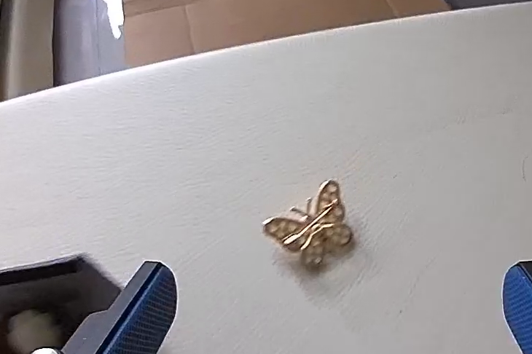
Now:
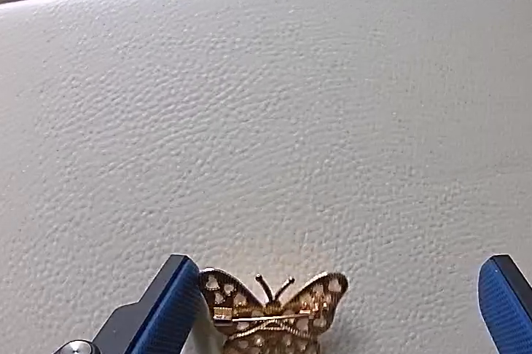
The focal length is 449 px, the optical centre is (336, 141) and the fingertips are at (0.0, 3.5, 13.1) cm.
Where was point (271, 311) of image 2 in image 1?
[309, 222]
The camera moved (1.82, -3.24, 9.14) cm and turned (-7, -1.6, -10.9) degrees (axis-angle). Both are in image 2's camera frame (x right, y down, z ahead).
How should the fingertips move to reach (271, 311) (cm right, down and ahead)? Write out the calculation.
In image 1: (309, 222)
Lens distortion: large, but it has little effect on this depth
Without the rotation = (309, 222) rotated by (7, 1.6, 10.9) degrees = (312, 161)
Shift in y = 161 - 311 = -150 px
Pixels from centre = 161 - 141 = 20 px
Depth = (focal length × move down - pixels from centre × move ahead) / shift = (449 × (-3.24) - 20 × 9.14) / (-150) = (-1454.76 - 182.8) / (-150) = -1637.56 / (-150) = 10.9 cm
Right of the camera ≈ -1.7 cm
Down from the camera ≈ 4.4 cm
Offset = (right, down, depth) - fingertips = (-1.7, 4.4, 10.9) - (0.0, 3.5, 13.1) = (-1.7, 0.9, -2.2) cm
If I closed now, would that point be between the fingertips? yes
